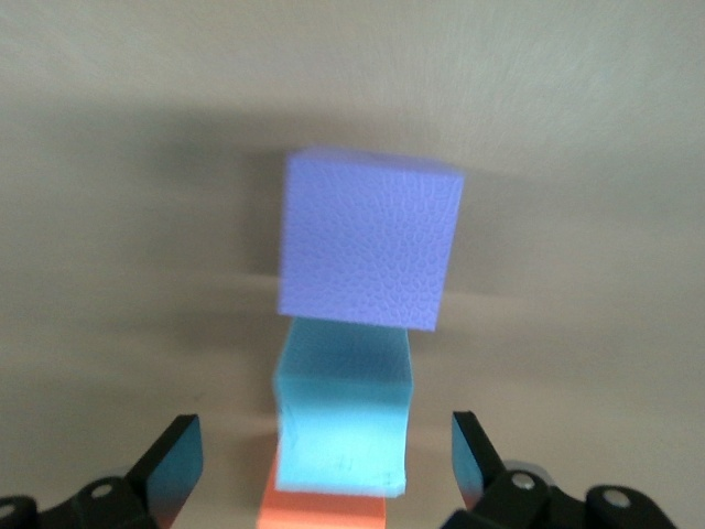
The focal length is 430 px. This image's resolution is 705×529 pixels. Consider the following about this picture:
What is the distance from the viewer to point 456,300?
0.739 ft

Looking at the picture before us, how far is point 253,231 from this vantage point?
0.707 ft

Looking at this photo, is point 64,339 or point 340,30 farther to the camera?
point 64,339

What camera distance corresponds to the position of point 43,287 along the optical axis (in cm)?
23.0

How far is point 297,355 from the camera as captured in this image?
0.190m

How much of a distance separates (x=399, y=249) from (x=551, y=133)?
10.1 centimetres

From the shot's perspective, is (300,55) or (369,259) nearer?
(369,259)

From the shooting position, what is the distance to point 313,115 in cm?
19.5

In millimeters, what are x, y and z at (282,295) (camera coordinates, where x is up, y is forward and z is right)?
(-11, 162, -28)

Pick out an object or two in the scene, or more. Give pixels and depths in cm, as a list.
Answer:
- orange block (326, 509): 21.1 cm
- purple block (369, 243): 15.4 cm
- blue block (342, 414): 17.7 cm

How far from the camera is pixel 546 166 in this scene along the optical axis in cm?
20.0

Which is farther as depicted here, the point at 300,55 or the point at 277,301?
the point at 277,301

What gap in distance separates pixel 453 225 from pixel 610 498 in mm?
89

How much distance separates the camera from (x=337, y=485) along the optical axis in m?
0.188

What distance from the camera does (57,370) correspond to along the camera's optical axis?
249 mm

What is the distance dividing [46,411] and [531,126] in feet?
1.042

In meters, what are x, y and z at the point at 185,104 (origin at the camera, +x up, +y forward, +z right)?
(0.075, 0.195, -0.078)

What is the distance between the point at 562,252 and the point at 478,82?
9.4 cm
